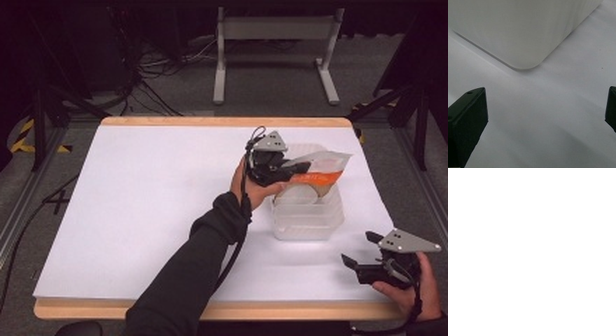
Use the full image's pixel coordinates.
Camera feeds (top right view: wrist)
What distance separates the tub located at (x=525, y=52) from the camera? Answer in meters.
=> 0.127 m
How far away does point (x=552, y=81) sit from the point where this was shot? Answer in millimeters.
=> 152 mm
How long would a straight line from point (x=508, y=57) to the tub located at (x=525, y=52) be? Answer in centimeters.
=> 2.0 cm
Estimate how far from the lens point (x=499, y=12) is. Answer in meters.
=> 0.101 m
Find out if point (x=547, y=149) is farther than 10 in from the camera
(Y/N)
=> N
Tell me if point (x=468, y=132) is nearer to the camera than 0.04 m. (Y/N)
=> N
